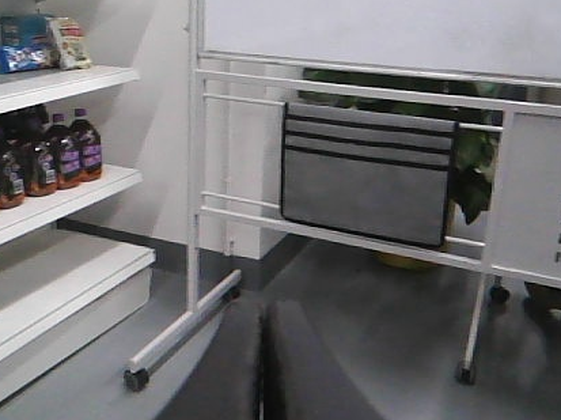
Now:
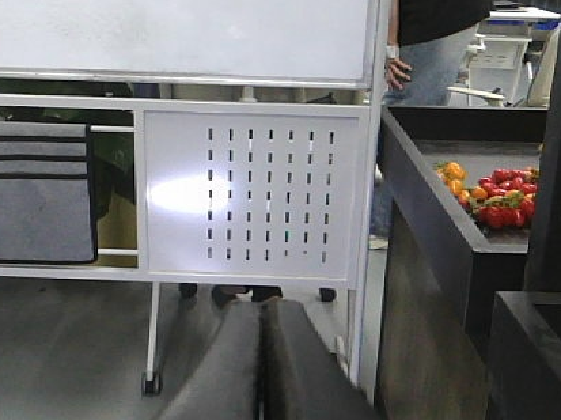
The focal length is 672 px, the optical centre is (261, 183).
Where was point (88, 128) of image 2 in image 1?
[457, 124]
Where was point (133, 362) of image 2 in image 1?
[446, 350]
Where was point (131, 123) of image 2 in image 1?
[498, 123]
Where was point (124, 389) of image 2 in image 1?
[438, 372]
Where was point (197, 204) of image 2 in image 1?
[553, 207]
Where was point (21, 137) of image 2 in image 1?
[395, 127]
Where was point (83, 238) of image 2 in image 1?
[434, 224]
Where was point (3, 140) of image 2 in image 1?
[380, 128]
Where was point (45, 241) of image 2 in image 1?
[400, 221]
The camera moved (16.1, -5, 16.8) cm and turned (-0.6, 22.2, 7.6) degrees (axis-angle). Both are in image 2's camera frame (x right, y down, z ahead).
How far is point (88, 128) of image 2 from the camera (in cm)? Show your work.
Match in image 1: (457, 124)
Lens distortion: small
Without the rotation = (457, 124) rotated by (0.6, -22.2, -7.6) degrees = (182, 111)
Parallax in x = 182 − 88 = 94 px
Pixels from centre = 182 − 261 = -79 px
Depth = (focal length × move right − pixels from centre × move ahead) ÷ parallax = (672 × 16.1 − (-79) × 16.8) ÷ 94 = (10819.2 − (-1327.2)) ÷ 94 = 12146.4 ÷ 94 = 129.2 cm
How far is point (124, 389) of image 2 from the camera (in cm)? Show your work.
Match in image 1: (438, 372)
Lens distortion: small
Without the rotation = (438, 372) rotated by (0.6, -22.2, -7.6) degrees = (196, 351)
Parallax in x = 196 − 124 = 72 px
Pixels from centre = 196 − 261 = -65 px
Depth = (focal length × move right − pixels from centre × move ahead) ÷ parallax = (672 × 16.1 − (-65) × 16.8) ÷ 72 = (10819.2 − (-1092)) ÷ 72 = 11911.2 ÷ 72 = 165.4 cm
